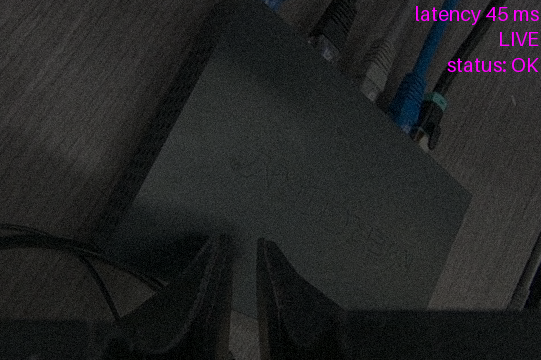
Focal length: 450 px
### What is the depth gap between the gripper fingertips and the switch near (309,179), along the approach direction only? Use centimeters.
3.2 cm

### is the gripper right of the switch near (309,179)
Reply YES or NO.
NO

